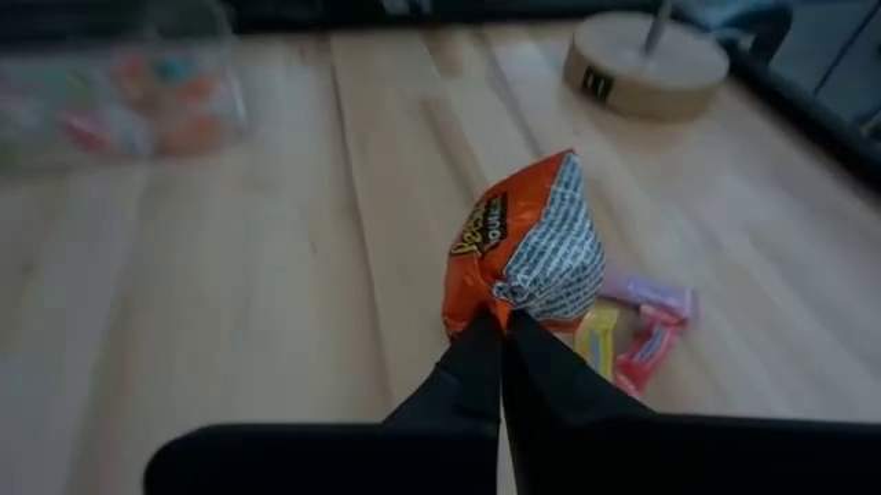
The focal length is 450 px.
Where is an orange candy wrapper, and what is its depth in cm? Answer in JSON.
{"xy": [527, 260], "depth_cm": 10.5}
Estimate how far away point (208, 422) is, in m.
0.20
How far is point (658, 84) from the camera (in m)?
0.37
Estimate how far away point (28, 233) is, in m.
0.27
